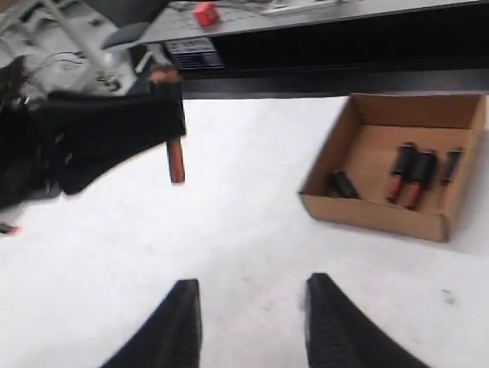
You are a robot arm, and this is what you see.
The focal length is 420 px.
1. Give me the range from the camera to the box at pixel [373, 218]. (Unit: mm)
462 mm
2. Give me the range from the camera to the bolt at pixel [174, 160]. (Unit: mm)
266 mm
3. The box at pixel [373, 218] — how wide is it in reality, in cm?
17.2 cm
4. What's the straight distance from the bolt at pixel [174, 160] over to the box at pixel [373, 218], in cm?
27.3 cm
